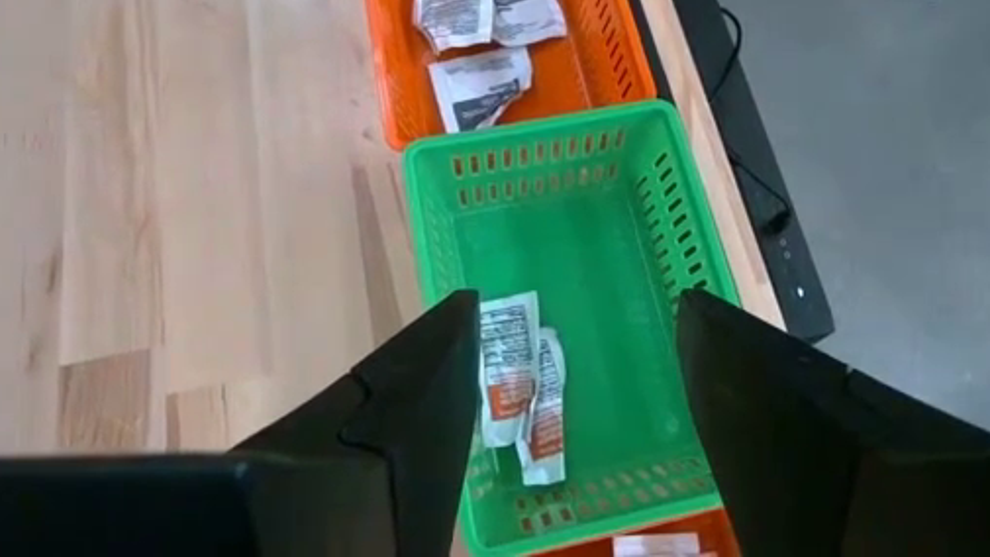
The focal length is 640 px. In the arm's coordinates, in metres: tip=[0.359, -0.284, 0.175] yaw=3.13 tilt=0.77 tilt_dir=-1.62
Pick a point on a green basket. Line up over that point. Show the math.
Green basket: at (565, 293)
Going straight down, the gripper lands at: (536, 410)
Offset right in the image ~ 0.013 m
Offset up in the image ~ 0.052 m
Image right, in the arm's axes = (cos(yaw), sin(yaw)) = (cos(3.13), sin(3.13)) = (-1.000, 0.012)
Image up, in the arm's axes = (-sin(yaw), cos(yaw)) = (-0.012, -1.000)
Move = offset right * image right + offset up * image up = 0.013 * (-1.000, 0.012) + 0.052 * (-0.012, -1.000) = (-0.014, -0.052) m
Goal = tip + move = (0.359, -0.284) + (-0.014, -0.052) = (0.345, -0.336) m
Length of the move = sqrt((-0.014)**2 + (-0.052)**2) = 0.054 m
Lined up before the move (within 0.02 m)? 0.054 >= 0.02, so no
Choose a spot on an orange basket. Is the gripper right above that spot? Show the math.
Orange basket: at (575, 71)
Going straight down, the gripper lands at: (536, 410)
Offset right in the image ~ 0.019 m
Offset up in the image ~ 0.167 m
Image right, in the arm's axes = (cos(yaw), sin(yaw)) = (cos(3.13), sin(3.13)) = (-1.000, 0.012)
Image up, in the arm's axes = (-sin(yaw), cos(yaw)) = (-0.012, -1.000)
Move = offset right * image right + offset up * image up = 0.019 * (-1.000, 0.012) + 0.167 * (-0.012, -1.000) = (-0.021, -0.167) m
Goal = tip + move = (0.359, -0.284) + (-0.021, -0.167) = (0.338, -0.451) m
Length of the move = sqrt((-0.021)**2 + (-0.167)**2) = 0.168 m
Lined up (within 0.02 m)? 0.168 >= 0.02, so no
